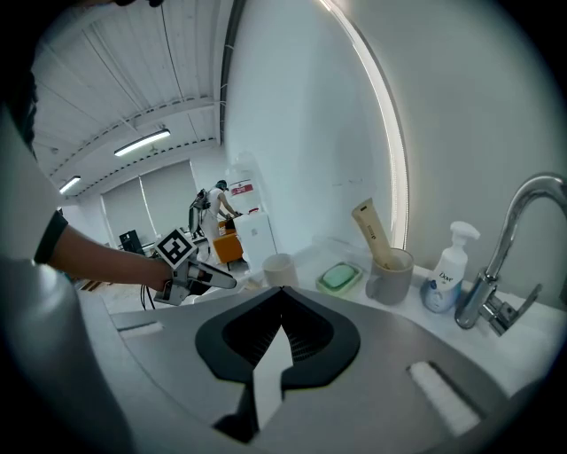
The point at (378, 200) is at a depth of 0.3 m.
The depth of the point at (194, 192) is 3.5 m.
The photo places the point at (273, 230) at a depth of 1.2 m.
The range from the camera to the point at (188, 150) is 3.2 m.
